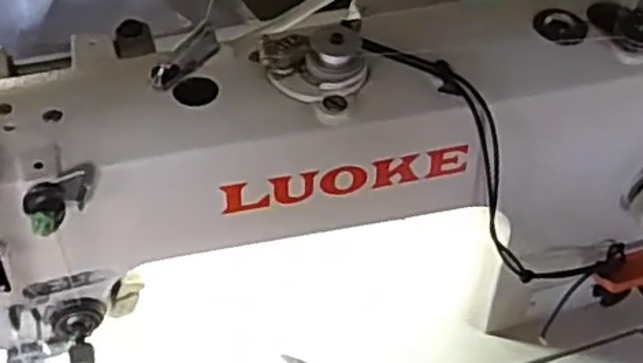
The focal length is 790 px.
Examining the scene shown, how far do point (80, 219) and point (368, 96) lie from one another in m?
0.144

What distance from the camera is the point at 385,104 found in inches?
15.02

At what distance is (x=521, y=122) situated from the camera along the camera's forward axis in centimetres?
40.5

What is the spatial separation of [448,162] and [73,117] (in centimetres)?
18.3

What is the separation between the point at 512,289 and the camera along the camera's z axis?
543 mm

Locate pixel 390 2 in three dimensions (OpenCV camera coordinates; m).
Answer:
(0.042, -0.110, 0.475)

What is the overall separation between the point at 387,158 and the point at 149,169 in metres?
0.115

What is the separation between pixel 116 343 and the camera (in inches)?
21.64

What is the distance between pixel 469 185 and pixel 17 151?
222 millimetres

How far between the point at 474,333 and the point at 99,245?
281 mm

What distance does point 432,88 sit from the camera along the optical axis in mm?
389

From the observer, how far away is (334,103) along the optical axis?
37.8 centimetres

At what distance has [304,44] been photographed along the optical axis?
1.254 feet

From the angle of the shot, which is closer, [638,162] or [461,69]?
[461,69]

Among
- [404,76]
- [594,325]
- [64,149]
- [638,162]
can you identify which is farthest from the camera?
[594,325]

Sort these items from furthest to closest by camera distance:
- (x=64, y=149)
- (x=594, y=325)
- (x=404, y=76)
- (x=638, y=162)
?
(x=594, y=325) > (x=638, y=162) > (x=404, y=76) > (x=64, y=149)

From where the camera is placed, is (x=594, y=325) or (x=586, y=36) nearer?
(x=586, y=36)

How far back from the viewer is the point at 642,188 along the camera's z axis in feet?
1.506

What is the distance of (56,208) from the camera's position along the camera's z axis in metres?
0.342

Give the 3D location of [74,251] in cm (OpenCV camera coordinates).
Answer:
(-11.3, 3.1, 37.6)

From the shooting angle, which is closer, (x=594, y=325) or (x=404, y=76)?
(x=404, y=76)

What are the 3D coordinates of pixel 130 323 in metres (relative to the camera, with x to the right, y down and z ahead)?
(-0.130, 0.097, 0.563)

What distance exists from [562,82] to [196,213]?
20.0cm
